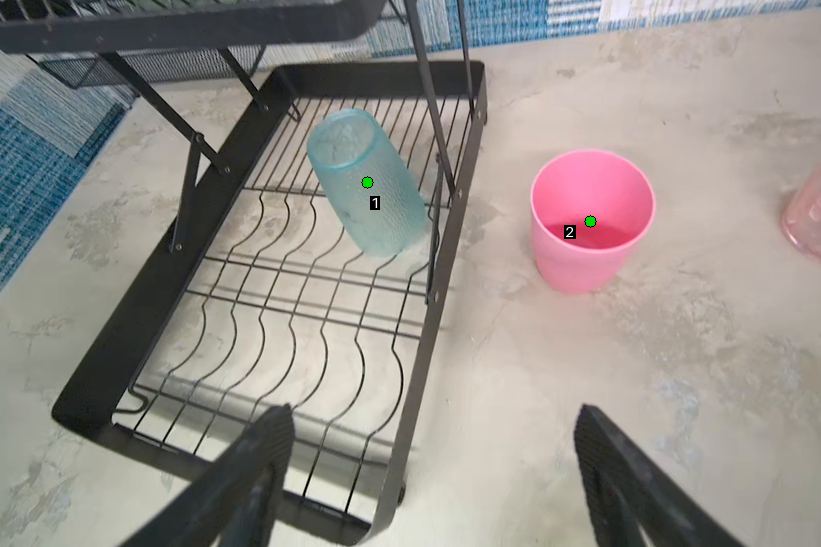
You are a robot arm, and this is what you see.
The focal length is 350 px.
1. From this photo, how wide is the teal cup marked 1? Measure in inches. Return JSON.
{"result_in": 2.6}
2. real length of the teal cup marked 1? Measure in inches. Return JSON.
{"result_in": 5.0}
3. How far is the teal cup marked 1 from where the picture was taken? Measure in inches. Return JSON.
{"result_in": 10.4}
